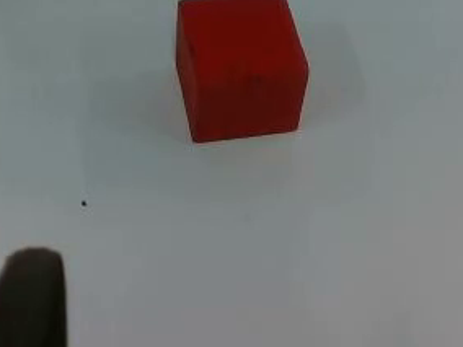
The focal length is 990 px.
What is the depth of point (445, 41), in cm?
49.7
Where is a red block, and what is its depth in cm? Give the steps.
Location: (240, 64)
Edges: (178, 72), (305, 57)
Size in the image = sqrt((305 - 178)**2 + (72 - 57)**2) = 128 px
Physical size ~ 6.0 cm
Distance = focal length * physical size / size in the image = 990 * 6.0 / 128 = 46.4 cm
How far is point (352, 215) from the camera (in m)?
0.435
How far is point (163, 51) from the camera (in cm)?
50.0
